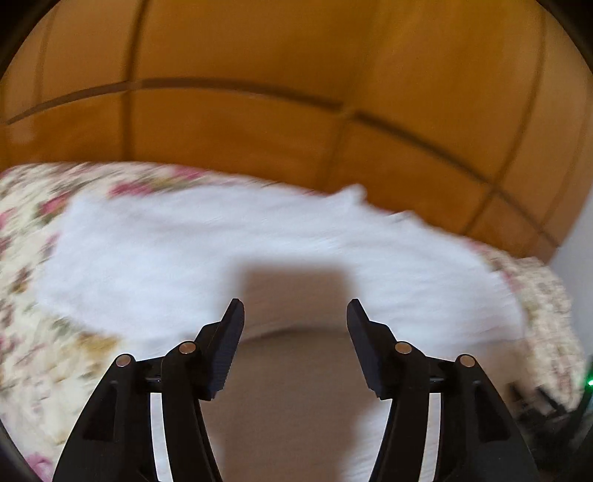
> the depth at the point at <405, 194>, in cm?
about 40.3 centimeters
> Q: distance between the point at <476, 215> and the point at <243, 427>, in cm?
about 59.8 centimeters
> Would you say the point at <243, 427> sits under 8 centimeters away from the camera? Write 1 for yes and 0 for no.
0
